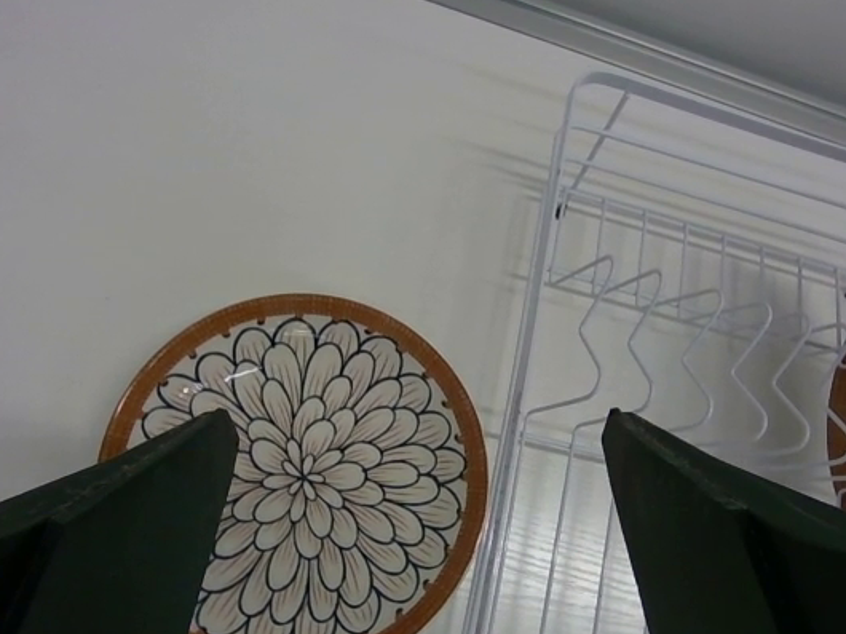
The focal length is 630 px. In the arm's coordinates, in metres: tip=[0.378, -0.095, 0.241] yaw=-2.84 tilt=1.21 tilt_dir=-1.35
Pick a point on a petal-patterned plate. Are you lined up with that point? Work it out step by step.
Petal-patterned plate: pixel (353, 516)
Where the gripper would land if lowered straight down: (349, 507)
Offset right in the image ~ 0.003 m
Offset up in the image ~ -0.005 m
Image right, in the arm's axes = (cos(yaw), sin(yaw)) = (cos(-2.84), sin(-2.84)) = (-0.955, -0.297)
Image up, in the arm's axes = (-sin(yaw), cos(yaw)) = (0.297, -0.955)
Move = offset right * image right + offset up * image up = 0.003 * (-0.955, -0.297) + (-0.005) * (0.297, -0.955) = (-0.004, 0.004) m
New position = tip + move = (0.378, -0.095) + (-0.004, 0.004) = (0.374, -0.091) m
Distance to move = sqrt((-0.004)**2 + 0.004**2) = 0.006 m
Lined up (within 0.02 m)? 0.006 < 0.02, so yes
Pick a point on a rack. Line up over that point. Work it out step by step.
Rack: pixel (709, 237)
Where the gripper would land if lowered straight down: (349, 507)
Offset right in the image ~ 0.261 m
Offset up in the image ~ 0.199 m
Image right, in the arm's axes = (cos(yaw), sin(yaw)) = (cos(-2.84), sin(-2.84)) = (-0.955, -0.297)
Image up, in the arm's axes = (-sin(yaw), cos(yaw)) = (0.297, -0.955)
Move = offset right * image right + offset up * image up = 0.261 * (-0.955, -0.297) + 0.199 * (0.297, -0.955) = (-0.190, -0.268) m
New position = tip + move = (0.378, -0.095) + (-0.190, -0.268) = (0.188, -0.363) m
Distance to move = sqrt((-0.190)**2 + (-0.268)**2) = 0.329 m
Lined up already (within 0.02 m)? 0.329 >= 0.02, so no
